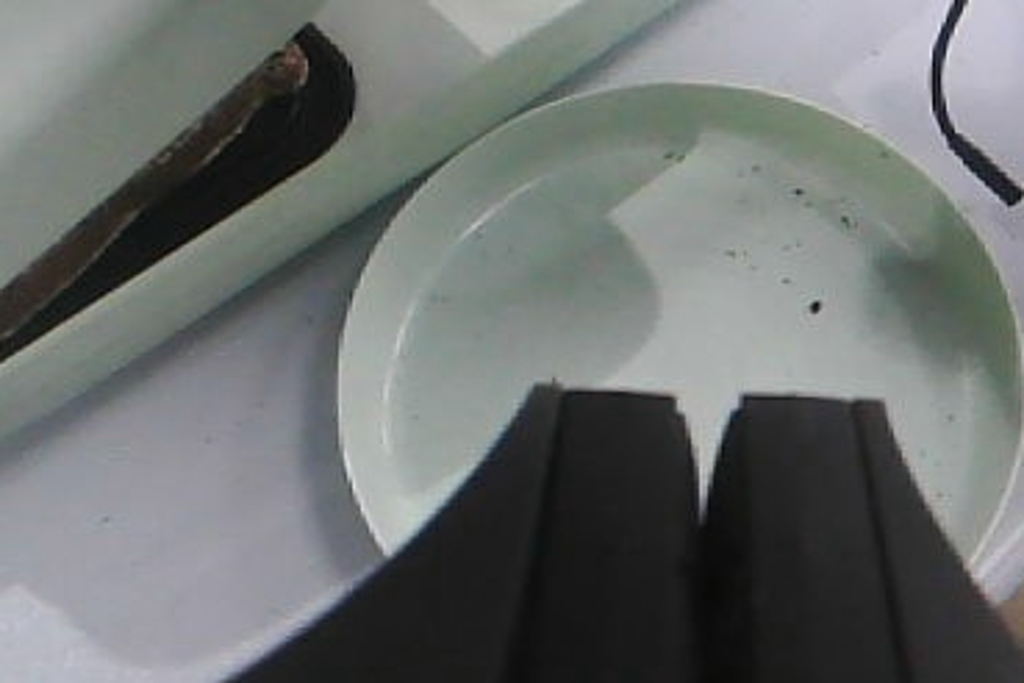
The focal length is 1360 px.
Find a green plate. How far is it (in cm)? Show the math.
Location: (703, 245)
Edge pixels: (351, 313), (1014, 323)
Size in the image = sqrt((1014 - 351)**2 + (323 - 313)**2) = 663 px
Real size ~ 18.2 cm
Distance = focal length * real size / size in the image = 1360 * 18.2 / 663 = 37.3 cm
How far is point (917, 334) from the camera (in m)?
0.390
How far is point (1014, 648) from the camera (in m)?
0.082
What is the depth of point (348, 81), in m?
0.365
